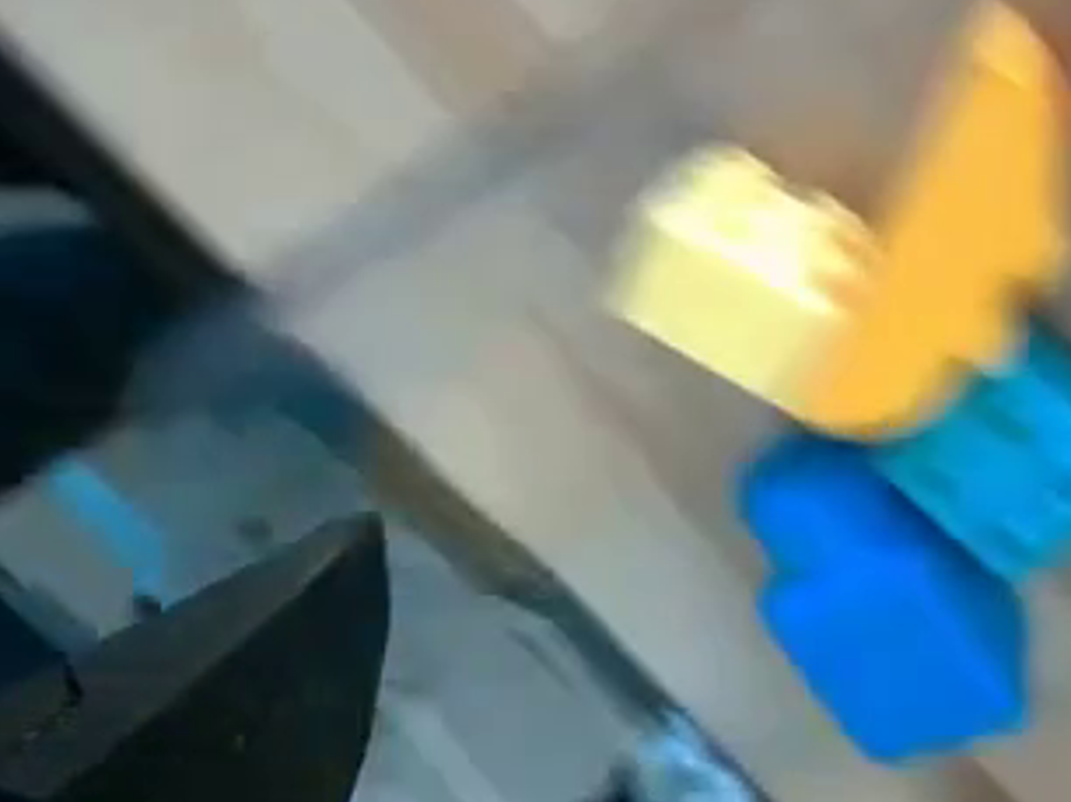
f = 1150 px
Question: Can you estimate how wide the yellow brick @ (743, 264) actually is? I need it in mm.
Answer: 36 millimeters

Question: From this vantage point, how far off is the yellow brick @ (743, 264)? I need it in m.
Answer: 0.175 meters

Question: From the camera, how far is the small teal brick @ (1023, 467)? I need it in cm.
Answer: 18.2 centimeters

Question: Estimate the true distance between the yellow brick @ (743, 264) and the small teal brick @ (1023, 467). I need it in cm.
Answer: 5.5 centimeters

